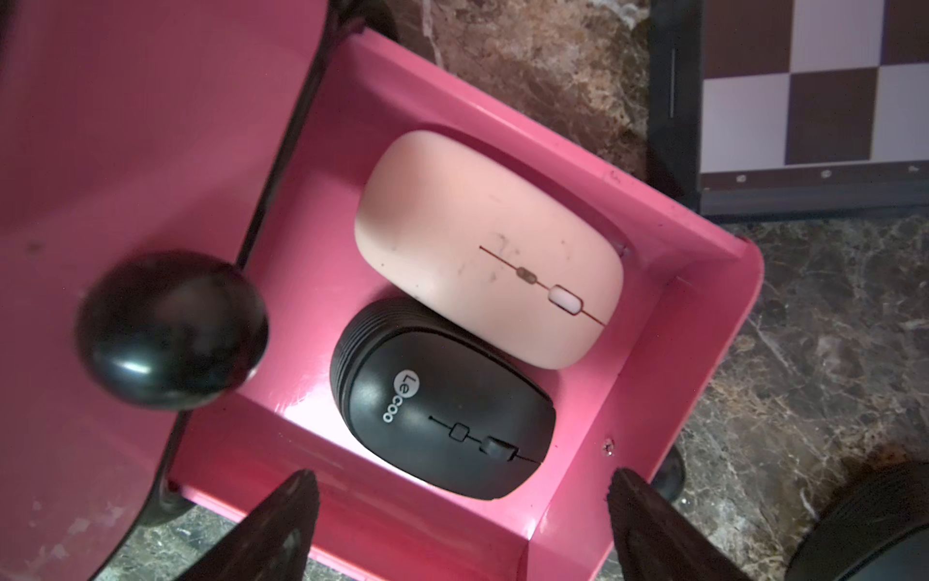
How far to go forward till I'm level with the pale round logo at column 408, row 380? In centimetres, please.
Approx. 3.7cm.
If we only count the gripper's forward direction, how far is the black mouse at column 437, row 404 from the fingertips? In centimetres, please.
That'd be 3.5cm.
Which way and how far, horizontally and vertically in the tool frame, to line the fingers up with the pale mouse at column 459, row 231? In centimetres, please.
Move 0.1cm left and 5.5cm up.
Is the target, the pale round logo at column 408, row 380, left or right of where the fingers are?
Looks like left.
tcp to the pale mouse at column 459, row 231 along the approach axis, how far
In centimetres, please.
About 5.7cm.
